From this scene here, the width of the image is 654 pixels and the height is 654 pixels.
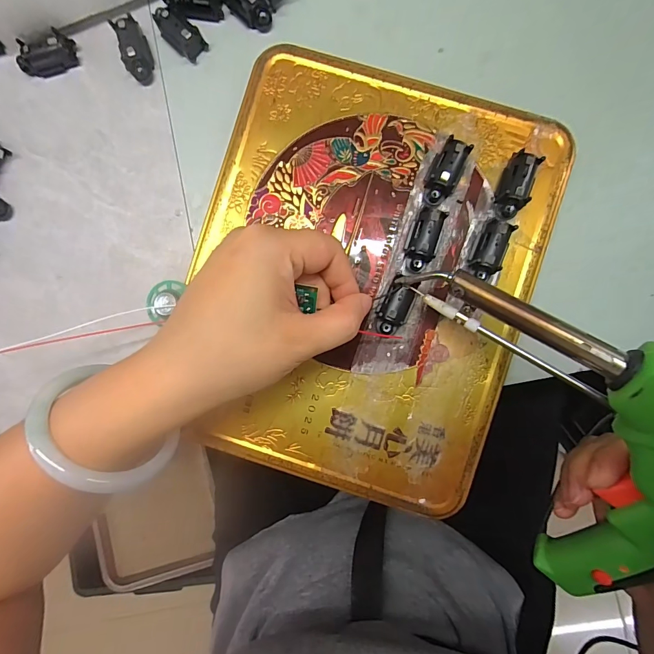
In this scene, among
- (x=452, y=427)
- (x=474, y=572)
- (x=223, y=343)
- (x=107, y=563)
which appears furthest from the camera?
(x=107, y=563)

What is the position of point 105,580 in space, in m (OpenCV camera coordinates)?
(-0.441, 0.504, 0.738)

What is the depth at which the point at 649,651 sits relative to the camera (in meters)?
0.22

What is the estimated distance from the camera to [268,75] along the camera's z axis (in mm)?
217

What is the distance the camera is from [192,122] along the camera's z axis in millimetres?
235

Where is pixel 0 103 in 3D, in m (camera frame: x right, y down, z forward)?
(-0.212, -0.145, 0.240)

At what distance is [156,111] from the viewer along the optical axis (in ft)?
0.77

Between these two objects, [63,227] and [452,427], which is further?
[63,227]

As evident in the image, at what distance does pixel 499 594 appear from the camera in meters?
0.33

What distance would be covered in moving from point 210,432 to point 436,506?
13.7 centimetres

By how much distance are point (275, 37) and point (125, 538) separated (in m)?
0.90

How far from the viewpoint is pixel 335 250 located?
6.83 inches

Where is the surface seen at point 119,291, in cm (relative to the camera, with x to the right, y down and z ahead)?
(-13.1, -2.2, 23.4)

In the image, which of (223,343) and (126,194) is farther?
(126,194)

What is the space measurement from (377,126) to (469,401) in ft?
0.55

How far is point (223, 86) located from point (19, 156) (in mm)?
138

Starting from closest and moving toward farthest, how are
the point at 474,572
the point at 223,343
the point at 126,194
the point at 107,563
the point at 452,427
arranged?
the point at 223,343
the point at 452,427
the point at 126,194
the point at 474,572
the point at 107,563

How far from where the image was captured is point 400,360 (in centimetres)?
21.3

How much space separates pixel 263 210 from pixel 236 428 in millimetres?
129

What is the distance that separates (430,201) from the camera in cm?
21.0

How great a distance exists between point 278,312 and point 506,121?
0.578ft

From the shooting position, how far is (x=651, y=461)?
0.16 m

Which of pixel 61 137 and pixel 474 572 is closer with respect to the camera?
pixel 61 137
